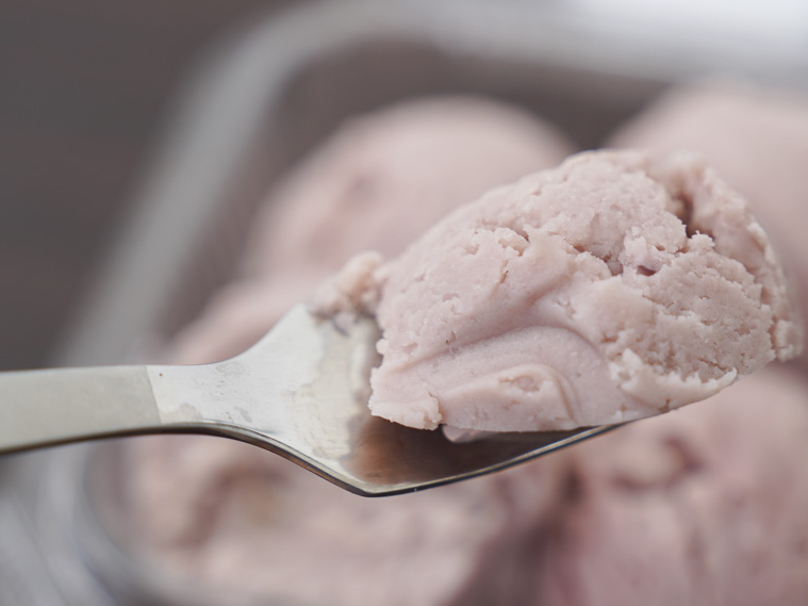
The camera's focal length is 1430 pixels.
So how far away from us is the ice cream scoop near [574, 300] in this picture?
12.5cm
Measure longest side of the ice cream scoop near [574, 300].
4.0cm
